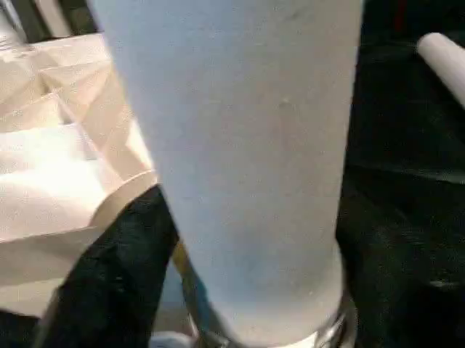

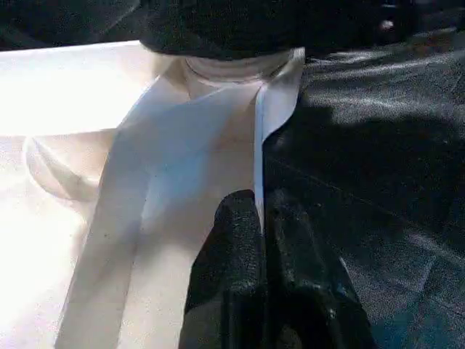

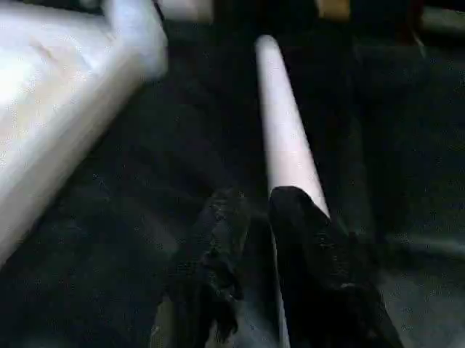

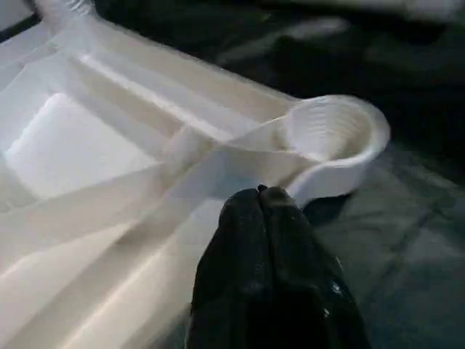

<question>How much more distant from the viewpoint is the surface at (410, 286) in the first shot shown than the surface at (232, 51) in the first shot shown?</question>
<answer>The surface at (410, 286) in the first shot shown sits 0.02 meters further back.</answer>
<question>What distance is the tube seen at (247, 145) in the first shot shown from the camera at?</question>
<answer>Its depth is about 0.05 meters.</answer>
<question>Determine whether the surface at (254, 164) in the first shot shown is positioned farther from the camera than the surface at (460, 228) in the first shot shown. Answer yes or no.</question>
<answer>no</answer>
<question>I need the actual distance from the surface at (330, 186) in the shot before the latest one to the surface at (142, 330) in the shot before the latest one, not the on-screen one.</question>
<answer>Somewhere around 0.17 meters.</answer>
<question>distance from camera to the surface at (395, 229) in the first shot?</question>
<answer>Close to 0.07 meters.</answer>
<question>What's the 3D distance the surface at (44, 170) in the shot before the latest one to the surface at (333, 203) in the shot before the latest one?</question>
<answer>They're about 0.23 meters apart.</answer>
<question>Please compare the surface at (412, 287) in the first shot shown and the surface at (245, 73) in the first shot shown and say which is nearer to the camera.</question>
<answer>The surface at (245, 73) in the first shot shown, it seems.</answer>
